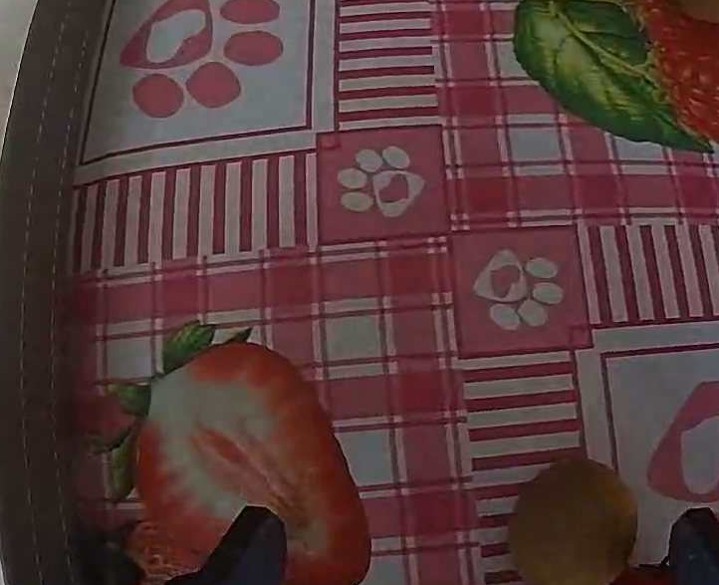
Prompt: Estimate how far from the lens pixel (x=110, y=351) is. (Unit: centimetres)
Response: That's 13.8 cm.

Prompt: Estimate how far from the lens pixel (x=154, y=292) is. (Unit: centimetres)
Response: That's 14.1 cm.

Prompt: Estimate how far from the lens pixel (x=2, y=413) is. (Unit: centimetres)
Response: That's 10.4 cm.

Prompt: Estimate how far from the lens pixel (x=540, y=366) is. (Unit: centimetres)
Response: That's 12.9 cm.

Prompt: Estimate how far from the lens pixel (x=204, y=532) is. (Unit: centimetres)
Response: That's 12.6 cm.

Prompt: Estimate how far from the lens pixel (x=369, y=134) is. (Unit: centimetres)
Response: That's 14.5 cm.

